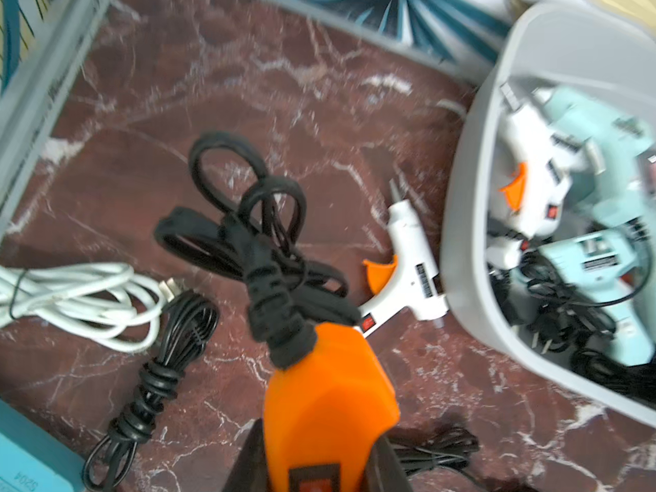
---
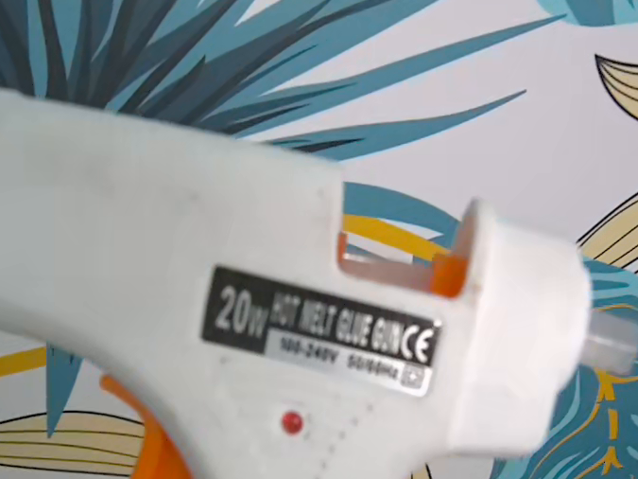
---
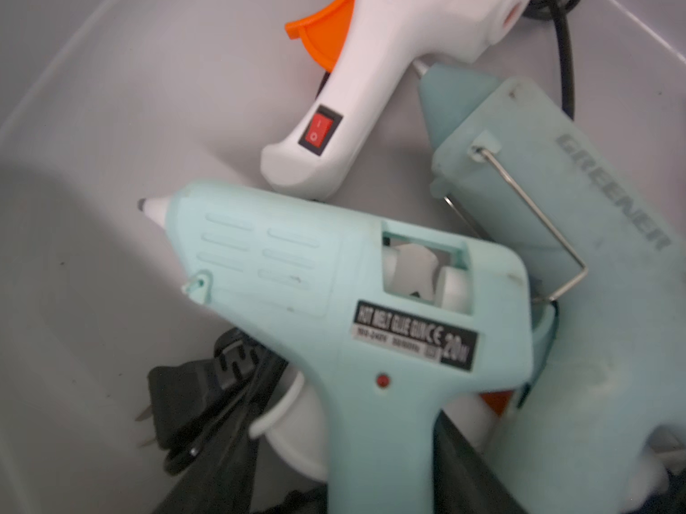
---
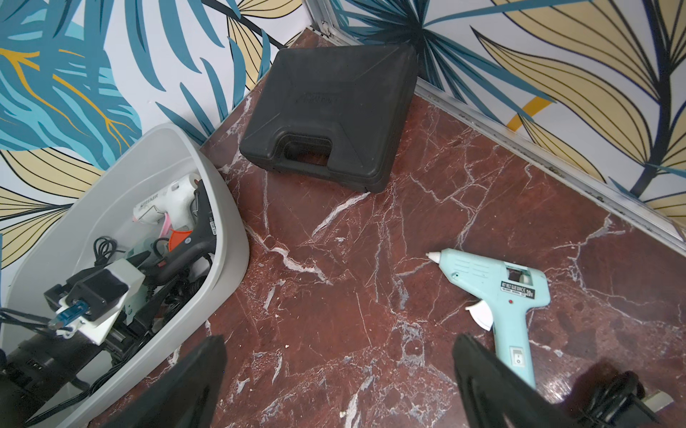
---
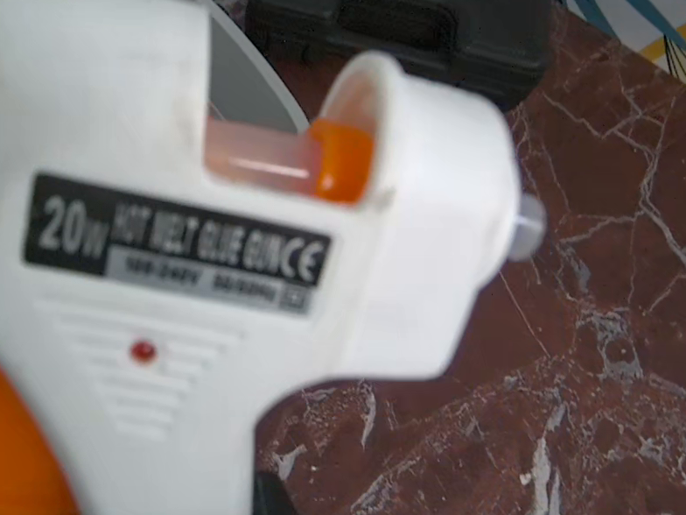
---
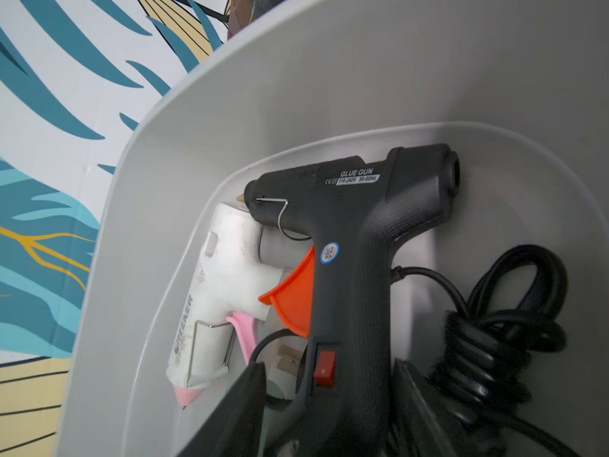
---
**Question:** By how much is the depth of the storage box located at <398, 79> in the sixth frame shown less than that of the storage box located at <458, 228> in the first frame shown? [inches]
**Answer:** 6.8in.

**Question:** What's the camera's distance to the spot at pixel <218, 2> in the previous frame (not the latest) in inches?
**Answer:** Around 20.4in.

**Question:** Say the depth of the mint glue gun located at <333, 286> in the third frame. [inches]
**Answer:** Around 2.8in.

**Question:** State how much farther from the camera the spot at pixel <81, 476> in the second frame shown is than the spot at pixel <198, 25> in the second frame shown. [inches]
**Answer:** Around 3.6in.

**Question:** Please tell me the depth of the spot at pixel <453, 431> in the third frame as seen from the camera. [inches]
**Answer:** Around 3.2in.

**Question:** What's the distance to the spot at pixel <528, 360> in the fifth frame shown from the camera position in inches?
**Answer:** Around 18.5in.

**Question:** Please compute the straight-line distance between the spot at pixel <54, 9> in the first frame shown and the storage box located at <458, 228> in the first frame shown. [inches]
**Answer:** Around 17.5in.

